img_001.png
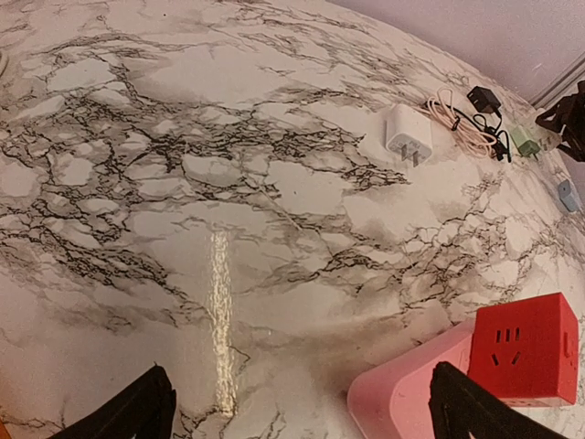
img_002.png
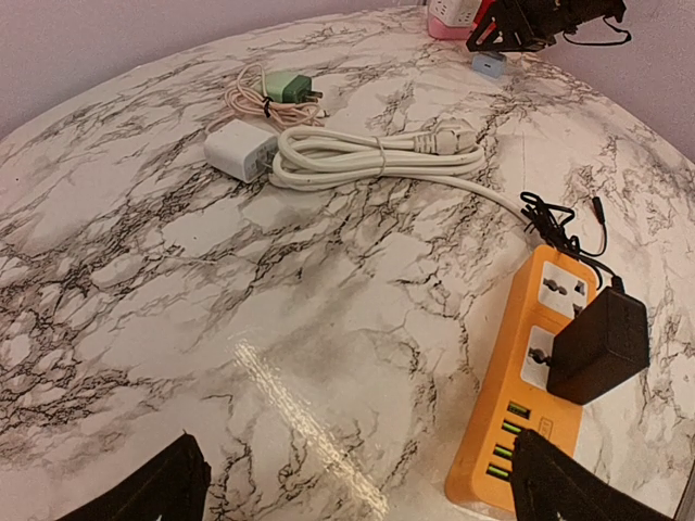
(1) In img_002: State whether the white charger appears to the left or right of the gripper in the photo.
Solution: left
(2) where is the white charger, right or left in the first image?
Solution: right
